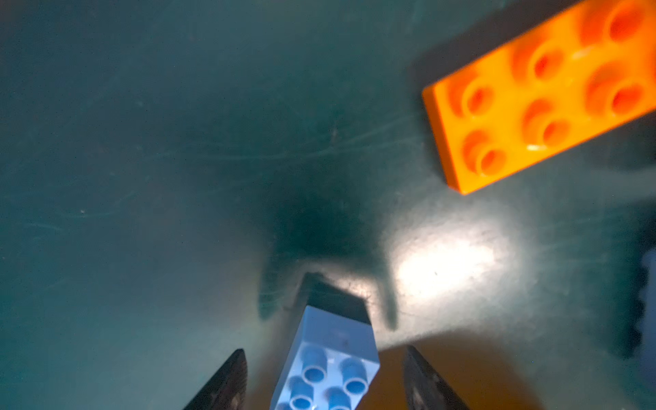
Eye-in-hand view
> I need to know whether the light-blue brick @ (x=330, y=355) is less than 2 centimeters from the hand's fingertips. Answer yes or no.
yes
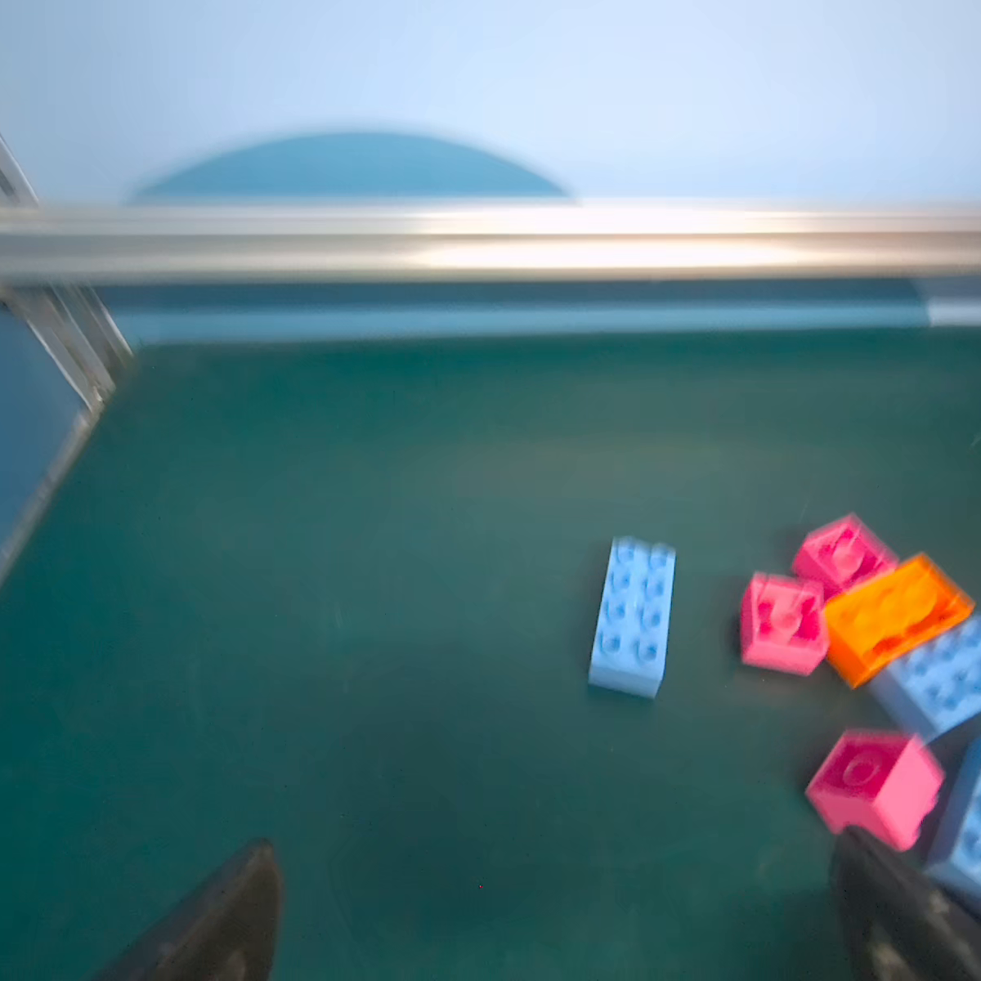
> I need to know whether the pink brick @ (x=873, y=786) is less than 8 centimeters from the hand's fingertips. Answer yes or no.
no
